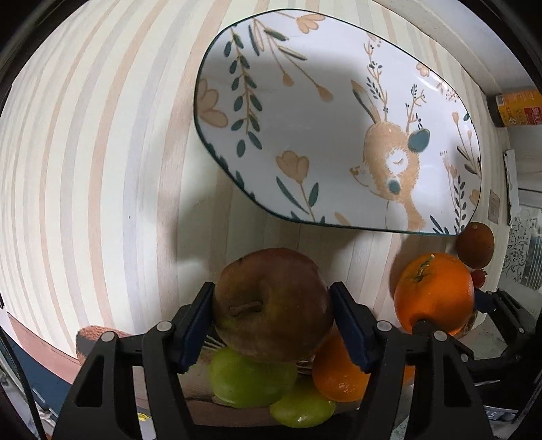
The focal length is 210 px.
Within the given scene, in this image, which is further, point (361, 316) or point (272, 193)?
point (272, 193)

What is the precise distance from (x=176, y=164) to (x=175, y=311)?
4.12 inches

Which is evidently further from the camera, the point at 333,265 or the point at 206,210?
the point at 333,265

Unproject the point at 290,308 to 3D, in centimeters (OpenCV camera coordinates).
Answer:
(0.8, 3.5, 8.7)

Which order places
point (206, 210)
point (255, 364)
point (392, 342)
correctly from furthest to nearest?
1. point (206, 210)
2. point (255, 364)
3. point (392, 342)

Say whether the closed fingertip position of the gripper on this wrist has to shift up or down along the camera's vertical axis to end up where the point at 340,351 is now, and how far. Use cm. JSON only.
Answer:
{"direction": "down", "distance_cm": 5.4}

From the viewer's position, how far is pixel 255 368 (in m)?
0.104

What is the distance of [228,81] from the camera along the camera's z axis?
0.097m

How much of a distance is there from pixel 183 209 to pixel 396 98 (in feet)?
0.621

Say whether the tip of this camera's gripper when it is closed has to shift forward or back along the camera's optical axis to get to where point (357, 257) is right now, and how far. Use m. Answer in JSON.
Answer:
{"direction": "forward", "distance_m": 0.021}

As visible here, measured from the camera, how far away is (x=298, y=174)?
4.80 inches

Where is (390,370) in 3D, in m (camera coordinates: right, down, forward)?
(0.038, 0.045, 0.048)

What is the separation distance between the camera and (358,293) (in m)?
0.158

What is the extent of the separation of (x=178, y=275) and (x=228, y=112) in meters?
0.109

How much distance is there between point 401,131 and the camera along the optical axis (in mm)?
133

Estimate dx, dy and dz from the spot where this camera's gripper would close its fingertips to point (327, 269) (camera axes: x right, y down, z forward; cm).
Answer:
(4.1, -0.5, 1.8)

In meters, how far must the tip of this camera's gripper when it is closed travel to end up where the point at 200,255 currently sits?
0.050

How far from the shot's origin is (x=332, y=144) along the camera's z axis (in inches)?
4.92

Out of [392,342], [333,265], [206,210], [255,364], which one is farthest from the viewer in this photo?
[333,265]

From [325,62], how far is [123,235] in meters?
0.191

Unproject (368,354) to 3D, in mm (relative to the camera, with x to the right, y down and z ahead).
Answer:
(36, 47, 62)

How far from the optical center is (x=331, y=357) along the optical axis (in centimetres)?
12.7

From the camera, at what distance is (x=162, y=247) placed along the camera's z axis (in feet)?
0.411

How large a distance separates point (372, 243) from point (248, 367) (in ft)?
0.416

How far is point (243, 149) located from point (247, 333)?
9.4 cm

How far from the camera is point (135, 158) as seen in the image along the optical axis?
111 millimetres
